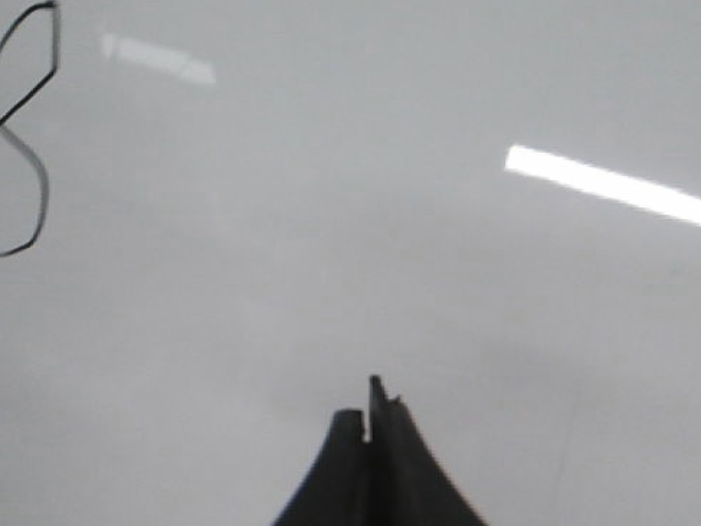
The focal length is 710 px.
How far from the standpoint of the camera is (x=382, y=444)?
0.098 m

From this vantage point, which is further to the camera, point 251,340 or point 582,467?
point 251,340

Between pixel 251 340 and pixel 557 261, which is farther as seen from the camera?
pixel 251 340

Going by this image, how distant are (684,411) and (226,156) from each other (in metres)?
0.243

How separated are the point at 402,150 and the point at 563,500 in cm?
17.6

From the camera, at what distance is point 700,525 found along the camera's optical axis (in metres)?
0.307

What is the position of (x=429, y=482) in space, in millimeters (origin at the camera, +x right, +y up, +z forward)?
(10, -27, 87)

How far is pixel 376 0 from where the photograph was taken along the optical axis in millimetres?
334

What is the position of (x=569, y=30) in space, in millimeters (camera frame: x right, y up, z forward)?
(96, 101, 312)

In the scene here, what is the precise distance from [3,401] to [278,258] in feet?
0.610

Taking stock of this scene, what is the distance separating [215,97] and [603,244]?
20.0 cm

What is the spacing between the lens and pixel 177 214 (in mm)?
367

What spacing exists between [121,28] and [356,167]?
0.144 m

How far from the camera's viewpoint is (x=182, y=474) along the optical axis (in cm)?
37.6

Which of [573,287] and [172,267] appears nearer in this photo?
[573,287]

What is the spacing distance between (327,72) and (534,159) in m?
0.106

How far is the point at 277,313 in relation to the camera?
35.5cm

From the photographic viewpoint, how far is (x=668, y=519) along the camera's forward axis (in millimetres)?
311

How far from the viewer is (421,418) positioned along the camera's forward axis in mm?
338

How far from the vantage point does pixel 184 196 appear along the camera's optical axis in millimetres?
366

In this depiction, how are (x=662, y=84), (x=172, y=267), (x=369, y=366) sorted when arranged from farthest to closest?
(x=172, y=267) → (x=369, y=366) → (x=662, y=84)

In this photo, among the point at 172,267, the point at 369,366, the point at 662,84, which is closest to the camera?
the point at 662,84

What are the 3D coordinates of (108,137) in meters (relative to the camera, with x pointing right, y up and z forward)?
(-0.127, 0.066, 0.375)
